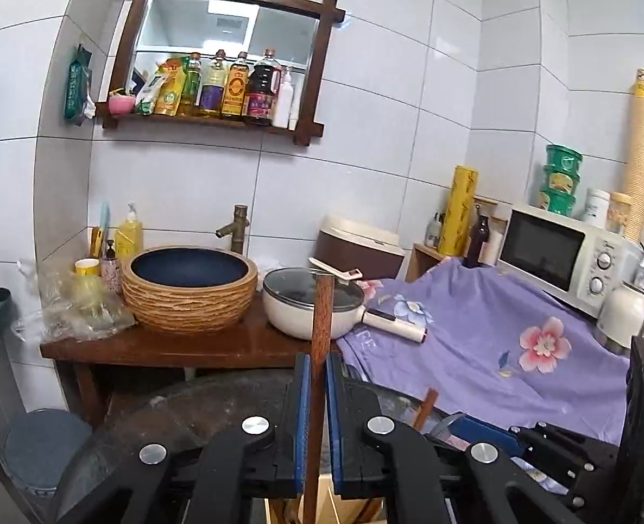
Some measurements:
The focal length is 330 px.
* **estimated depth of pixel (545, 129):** 99.1 centimeters
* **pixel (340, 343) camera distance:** 87.2 centimeters
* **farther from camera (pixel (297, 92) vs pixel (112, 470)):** pixel (297, 92)
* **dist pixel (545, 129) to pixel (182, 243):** 140.1 centimeters
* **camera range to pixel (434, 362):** 81.4 centimeters
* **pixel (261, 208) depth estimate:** 112.8 centimeters
